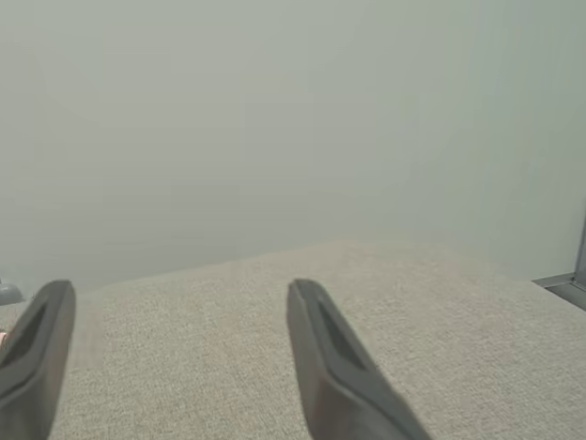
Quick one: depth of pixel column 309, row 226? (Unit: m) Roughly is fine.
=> 0.79
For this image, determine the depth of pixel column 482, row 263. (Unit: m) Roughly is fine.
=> 0.44
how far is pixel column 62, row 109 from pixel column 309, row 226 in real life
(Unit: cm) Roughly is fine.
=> 38
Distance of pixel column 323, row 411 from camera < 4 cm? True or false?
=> False.
